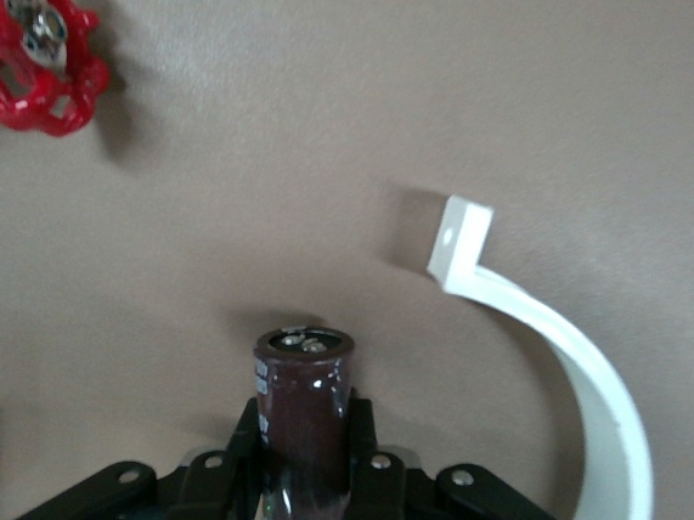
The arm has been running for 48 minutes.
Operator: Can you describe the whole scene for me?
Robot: A dark brown cylindrical capacitor sits between two black gripper fingers at the bottom of the view, above a plain beige surface. A curved white bracket lies to the right, and a red valve handle is partly visible in the top left corner.
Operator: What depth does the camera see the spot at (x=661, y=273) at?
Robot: 6.3 inches
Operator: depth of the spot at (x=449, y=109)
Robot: 5.8 inches
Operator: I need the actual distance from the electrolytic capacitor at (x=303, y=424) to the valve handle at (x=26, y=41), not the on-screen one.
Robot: 4.5 inches
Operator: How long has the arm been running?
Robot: The arm has been running for 48 minutes.
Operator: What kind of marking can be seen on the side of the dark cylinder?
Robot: Pale printed markings
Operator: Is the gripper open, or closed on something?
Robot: Closed on a brown cylinder
